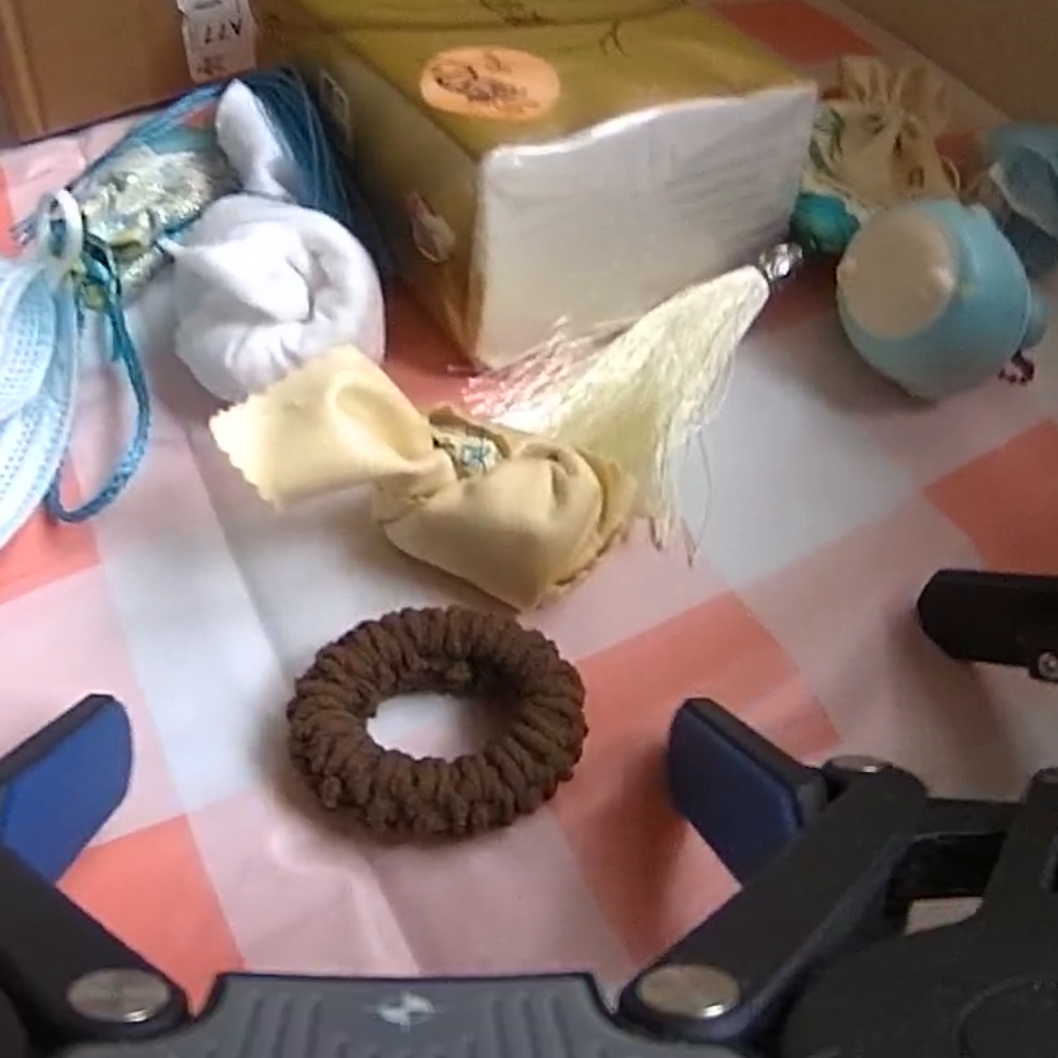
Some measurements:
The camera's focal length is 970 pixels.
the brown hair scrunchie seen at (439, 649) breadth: 1.9 inches.
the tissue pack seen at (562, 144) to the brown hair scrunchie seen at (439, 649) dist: 4.0 inches.
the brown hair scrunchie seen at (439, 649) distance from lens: 6.4 inches.
